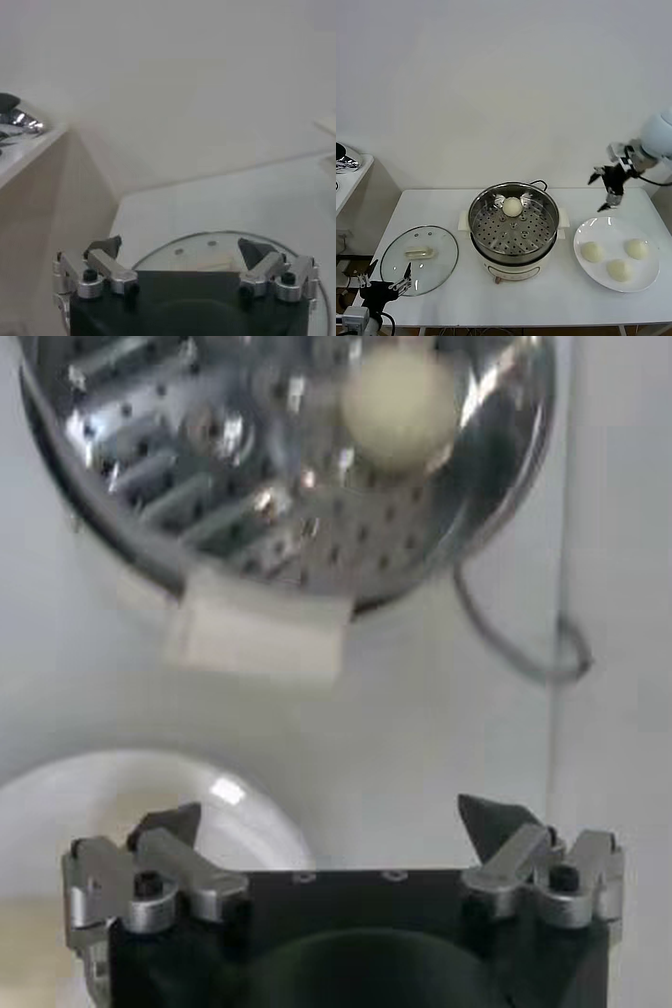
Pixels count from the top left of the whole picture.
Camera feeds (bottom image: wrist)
Q: Tell me the distance between the steamer at pixel 148,417 and the baozi at pixel 399,396. Answer in cm. Tell me briefly.
A: Roughly 14.5 centimetres in a straight line.
Q: Does the baozi at pixel 399,396 stretch wider than 14 centimetres? True or false?
A: false
Q: depth from camera for the steamer at pixel 148,417
Answer in cm. Answer in a sentence.
A: It's about 36.1 centimetres away.
Q: Estimate the distance from the camera to the plate at pixel 53,812. Answer in cm. Tell me briefly.
A: Somewhere near 44.4 centimetres.
